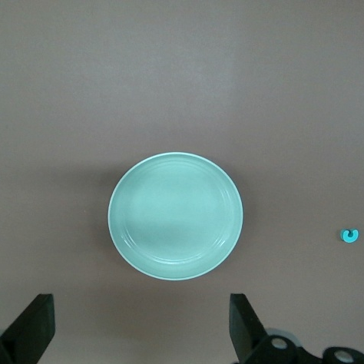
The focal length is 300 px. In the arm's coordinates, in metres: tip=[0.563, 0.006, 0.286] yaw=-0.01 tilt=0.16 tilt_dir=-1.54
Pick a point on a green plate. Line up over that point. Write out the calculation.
Green plate: at (174, 217)
Spot straight below the gripper: (152, 180)
Gap right in the image ≈ 0.033 m
Gap up in the image ≈ -0.059 m
Image right, in the arm's axes = (cos(yaw), sin(yaw)) = (cos(-0.01), sin(-0.01)) = (1.000, -0.010)
Image up, in the arm's axes = (-sin(yaw), cos(yaw)) = (0.010, 1.000)
Move = gap right * image right + gap up * image up = 0.033 * (1.000, -0.010) + (-0.059) * (0.010, 1.000) = (0.032, -0.059) m
Goal = tip + move = (0.563, 0.006) + (0.032, -0.059) = (0.595, -0.053) m
Length of the move = sqrt(0.032^2 + (-0.059)^2) = 0.067 m
Lined up to begin with (within 0.02 m)? 0.067 >= 0.02, so no
